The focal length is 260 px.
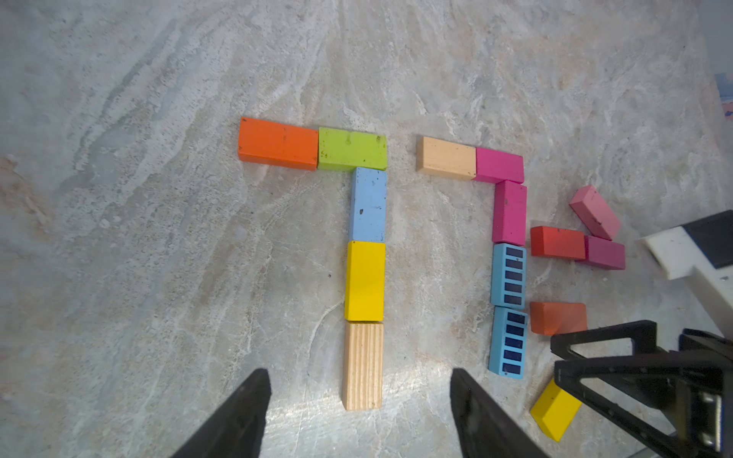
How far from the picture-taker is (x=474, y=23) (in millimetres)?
301

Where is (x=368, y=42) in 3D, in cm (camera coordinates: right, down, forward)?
(0.8, -17.9, 25.7)

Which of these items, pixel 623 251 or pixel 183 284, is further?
pixel 623 251

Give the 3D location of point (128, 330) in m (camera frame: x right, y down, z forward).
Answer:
(-0.161, 0.063, 0.177)

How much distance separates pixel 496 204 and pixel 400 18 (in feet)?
0.69

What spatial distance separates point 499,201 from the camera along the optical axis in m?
0.27

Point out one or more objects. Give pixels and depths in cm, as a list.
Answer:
- orange block [277, 144]: 20.5 cm
- green block [352, 149]: 22.1 cm

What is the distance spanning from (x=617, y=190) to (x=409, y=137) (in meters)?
0.30

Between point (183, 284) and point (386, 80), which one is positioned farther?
point (386, 80)

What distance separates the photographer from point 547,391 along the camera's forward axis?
259 mm

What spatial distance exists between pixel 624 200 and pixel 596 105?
0.12 m

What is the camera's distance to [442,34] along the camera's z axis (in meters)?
0.28

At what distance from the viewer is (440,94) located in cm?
27.4

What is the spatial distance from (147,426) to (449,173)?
0.30m

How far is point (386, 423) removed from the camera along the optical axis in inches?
8.49

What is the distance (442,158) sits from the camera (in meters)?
0.25

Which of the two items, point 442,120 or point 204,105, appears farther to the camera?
point 442,120

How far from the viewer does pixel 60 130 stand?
0.18 meters
